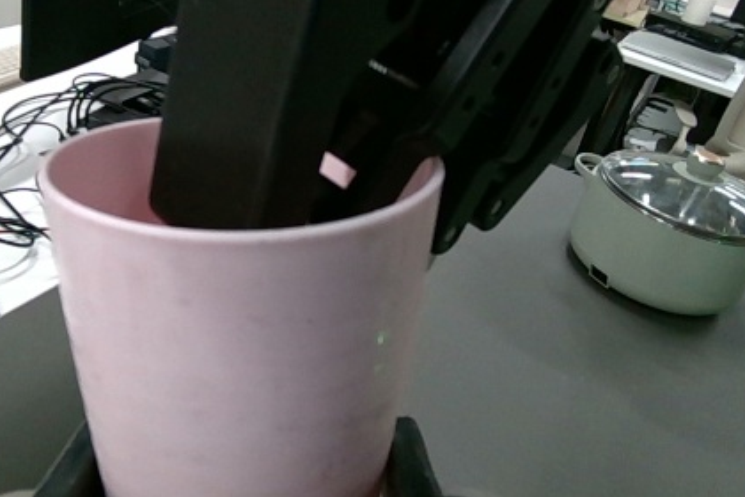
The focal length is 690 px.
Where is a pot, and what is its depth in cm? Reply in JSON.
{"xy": [673, 231], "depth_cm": 85.1}
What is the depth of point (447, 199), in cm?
16.7
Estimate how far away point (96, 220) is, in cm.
9.2
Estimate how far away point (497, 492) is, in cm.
63.5
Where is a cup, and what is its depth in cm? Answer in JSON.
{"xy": [243, 355], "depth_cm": 9.6}
